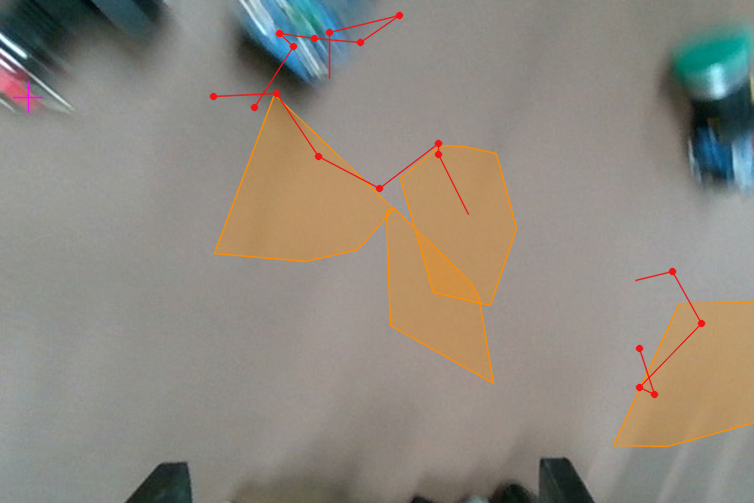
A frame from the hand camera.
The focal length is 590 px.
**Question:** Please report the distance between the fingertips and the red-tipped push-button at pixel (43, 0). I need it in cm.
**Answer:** 17.2 cm.

